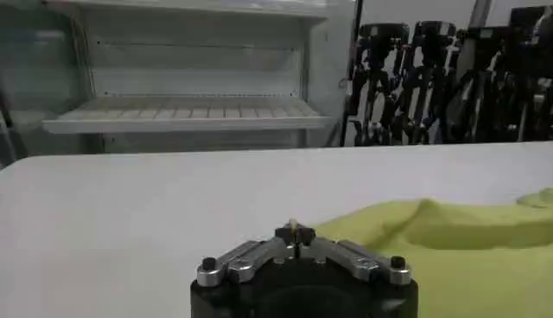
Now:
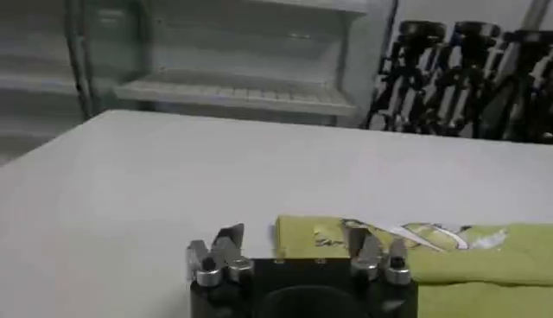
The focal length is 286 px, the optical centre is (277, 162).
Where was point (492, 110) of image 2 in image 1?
[457, 106]
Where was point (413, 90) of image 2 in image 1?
[383, 94]
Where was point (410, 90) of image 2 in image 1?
[380, 94]
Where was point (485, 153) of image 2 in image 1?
[482, 160]
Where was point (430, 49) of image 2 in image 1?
[394, 51]
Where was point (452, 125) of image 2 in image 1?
[422, 126]
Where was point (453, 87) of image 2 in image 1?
[418, 88]
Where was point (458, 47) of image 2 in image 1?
[419, 48]
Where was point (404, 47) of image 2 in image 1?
[368, 51]
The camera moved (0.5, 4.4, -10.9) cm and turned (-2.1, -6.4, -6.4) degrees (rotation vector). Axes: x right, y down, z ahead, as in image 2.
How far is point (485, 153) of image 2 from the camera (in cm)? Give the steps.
Match in image 1: (482, 160)
Lens distortion: small
With the camera's turn undone = (482, 160) rotated by (2.1, 6.4, 6.4) degrees = (534, 176)
Disparity in x = 534 − 485 = 49 px
Pixels from centre = 534 − 277 = 257 px
Depth = (focal length × move right − pixels from centre × move ahead) / disparity = (286 × 0.5 − 257 × (-10.9)) / 49 = (143 − (-2801.3)) / 49 = 2944.3 / 49 = 60.1 cm
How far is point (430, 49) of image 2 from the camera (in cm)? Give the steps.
Match in image 1: (394, 51)
Lens distortion: small
With the camera's turn undone = (394, 51) rotated by (2.1, 6.4, 6.4) degrees = (449, 49)
Disparity in x = 449 − 430 = 19 px
Pixels from centre = 449 − 277 = 172 px
Depth = (focal length × move right − pixels from centre × move ahead) / disparity = (286 × 0.5 − 172 × (-10.9)) / 19 = (143 − (-1874.8)) / 19 = 2017.8 / 19 = 106.2 cm
